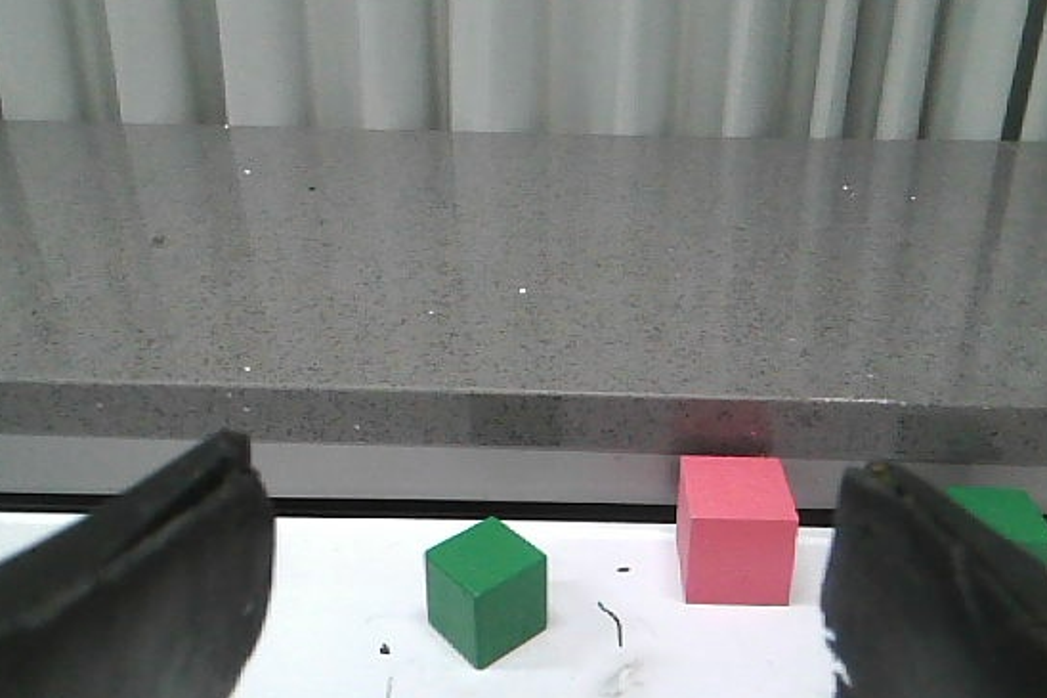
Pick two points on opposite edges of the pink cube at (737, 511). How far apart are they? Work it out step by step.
Physical size ≈ 8.2 cm
Edges: (737, 458), (737, 603)
Size in the image = 603 − 458 = 145 px
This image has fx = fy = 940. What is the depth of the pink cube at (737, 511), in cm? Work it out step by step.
Distance from the camera = focal length × physical size ÷ size in the image = 940 × 8.2 ÷ 145 = 53.2 cm
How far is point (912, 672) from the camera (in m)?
0.092
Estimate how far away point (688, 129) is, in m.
1.176
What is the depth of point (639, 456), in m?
0.587
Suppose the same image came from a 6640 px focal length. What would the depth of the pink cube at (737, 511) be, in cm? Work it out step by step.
Distance from the camera = focal length × physical size ÷ size in the image = 6640 × 8.2 ÷ 145 = 375.5 cm
